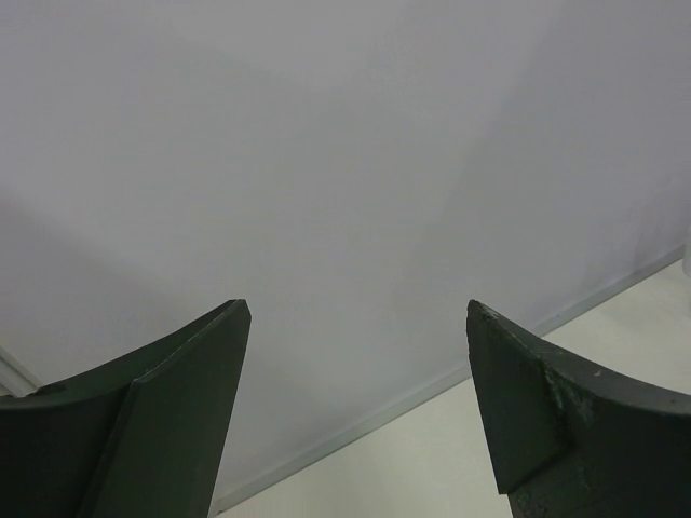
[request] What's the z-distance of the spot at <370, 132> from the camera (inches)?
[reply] ~20.1in
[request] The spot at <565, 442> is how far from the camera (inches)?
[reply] ~3.0in
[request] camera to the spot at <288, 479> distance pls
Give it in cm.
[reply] ~69.2cm
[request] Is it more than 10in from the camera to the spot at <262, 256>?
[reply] yes
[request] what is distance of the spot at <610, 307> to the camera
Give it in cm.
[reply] ~77.3cm
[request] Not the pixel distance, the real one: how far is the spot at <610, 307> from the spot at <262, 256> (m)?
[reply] ~0.644m
